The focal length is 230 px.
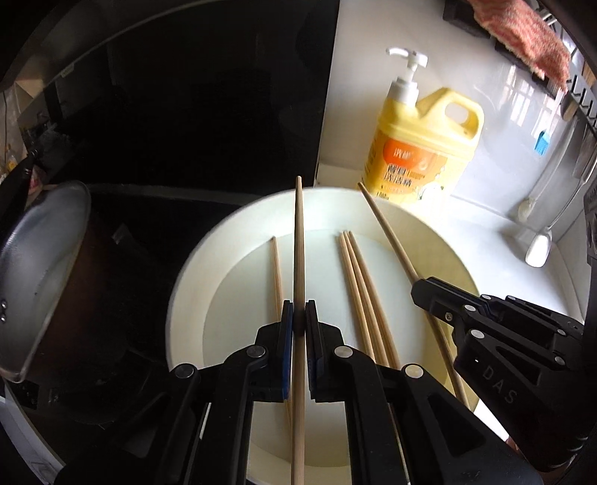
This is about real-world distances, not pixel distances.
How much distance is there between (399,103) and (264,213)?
0.634 ft

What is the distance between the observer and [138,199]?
331 millimetres

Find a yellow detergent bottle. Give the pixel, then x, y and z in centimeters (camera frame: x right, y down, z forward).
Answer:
(421, 157), at (14.7, -11.0, 22.9)

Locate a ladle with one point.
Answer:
(538, 246)

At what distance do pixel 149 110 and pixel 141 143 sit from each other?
0.208 ft

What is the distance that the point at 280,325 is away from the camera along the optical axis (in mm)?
99

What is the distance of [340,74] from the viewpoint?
0.795 feet

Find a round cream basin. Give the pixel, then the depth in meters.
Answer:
(194, 283), 0.180 meters

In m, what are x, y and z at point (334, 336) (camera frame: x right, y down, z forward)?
(0.015, 0.037, 0.092)

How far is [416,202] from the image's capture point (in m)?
0.286

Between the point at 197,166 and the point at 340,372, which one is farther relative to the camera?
the point at 197,166

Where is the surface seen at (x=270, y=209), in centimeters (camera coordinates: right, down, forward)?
(-3.0, -4.1, 23.5)

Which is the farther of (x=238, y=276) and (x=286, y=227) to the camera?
(x=286, y=227)

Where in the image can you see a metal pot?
[40,269]

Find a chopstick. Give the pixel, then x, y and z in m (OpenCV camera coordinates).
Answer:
(298, 243), at (0.000, -0.005, 0.158)

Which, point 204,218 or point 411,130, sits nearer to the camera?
point 411,130

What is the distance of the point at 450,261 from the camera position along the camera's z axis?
21.4cm

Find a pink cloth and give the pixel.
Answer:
(522, 33)

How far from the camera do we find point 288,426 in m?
0.150

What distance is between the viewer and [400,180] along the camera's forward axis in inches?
10.30

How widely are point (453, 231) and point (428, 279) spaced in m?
0.288

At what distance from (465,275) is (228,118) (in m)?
0.326

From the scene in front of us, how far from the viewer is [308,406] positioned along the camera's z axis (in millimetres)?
163
